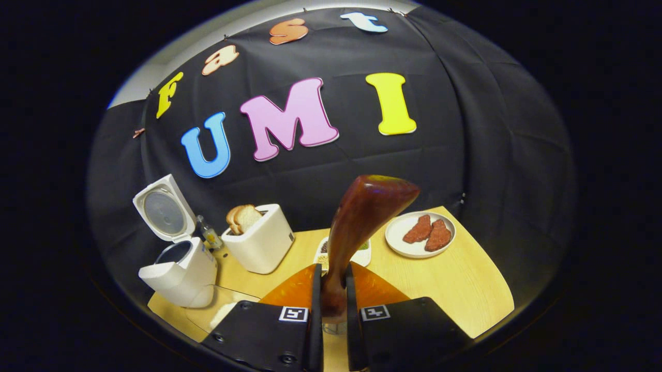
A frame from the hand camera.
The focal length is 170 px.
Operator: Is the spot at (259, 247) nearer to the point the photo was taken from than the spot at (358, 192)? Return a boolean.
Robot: false
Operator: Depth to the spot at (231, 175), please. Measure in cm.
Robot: By my estimate, the spot at (231, 175) is 67.3 cm from the camera.
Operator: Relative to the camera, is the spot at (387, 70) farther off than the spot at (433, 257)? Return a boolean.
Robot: true
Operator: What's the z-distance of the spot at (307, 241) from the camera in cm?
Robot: The spot at (307, 241) lies at roughly 55.5 cm from the camera.
